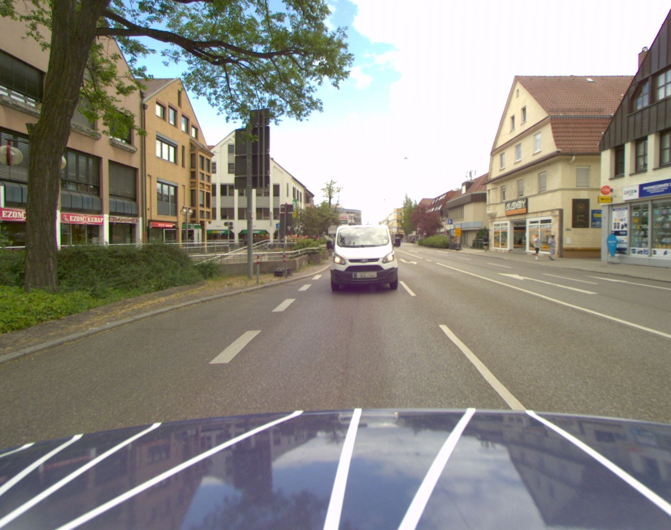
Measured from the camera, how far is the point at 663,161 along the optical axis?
1411cm

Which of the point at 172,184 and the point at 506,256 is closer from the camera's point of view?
the point at 506,256

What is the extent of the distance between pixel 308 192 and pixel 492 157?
37.7m

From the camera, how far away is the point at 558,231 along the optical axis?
72.1 feet

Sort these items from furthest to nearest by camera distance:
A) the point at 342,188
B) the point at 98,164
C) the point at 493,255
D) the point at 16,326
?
the point at 342,188 > the point at 493,255 > the point at 98,164 > the point at 16,326

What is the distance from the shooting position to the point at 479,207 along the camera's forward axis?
47.3m

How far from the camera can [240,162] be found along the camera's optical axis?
41.7 feet

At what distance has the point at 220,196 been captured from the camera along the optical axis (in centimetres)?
4863

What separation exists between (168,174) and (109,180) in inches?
246

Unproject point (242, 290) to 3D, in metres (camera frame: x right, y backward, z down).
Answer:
(-2.89, -11.02, 0.78)

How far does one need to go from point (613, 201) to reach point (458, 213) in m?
40.2

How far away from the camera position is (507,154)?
2961cm

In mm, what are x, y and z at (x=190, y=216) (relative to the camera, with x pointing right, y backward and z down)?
(-12900, -31002, -4450)

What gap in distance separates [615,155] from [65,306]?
23724 millimetres

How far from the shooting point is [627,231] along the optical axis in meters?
16.3

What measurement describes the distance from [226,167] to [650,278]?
157 feet

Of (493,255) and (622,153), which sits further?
(493,255)

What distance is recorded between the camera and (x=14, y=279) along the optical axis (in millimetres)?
8944

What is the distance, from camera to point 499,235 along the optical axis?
105 feet

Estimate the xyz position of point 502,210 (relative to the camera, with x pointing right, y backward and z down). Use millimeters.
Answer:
(16219, -30952, -5336)

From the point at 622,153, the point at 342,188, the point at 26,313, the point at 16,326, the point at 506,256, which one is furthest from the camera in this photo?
the point at 342,188

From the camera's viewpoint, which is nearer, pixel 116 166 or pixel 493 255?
pixel 116 166

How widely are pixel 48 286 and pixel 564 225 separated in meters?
25.9
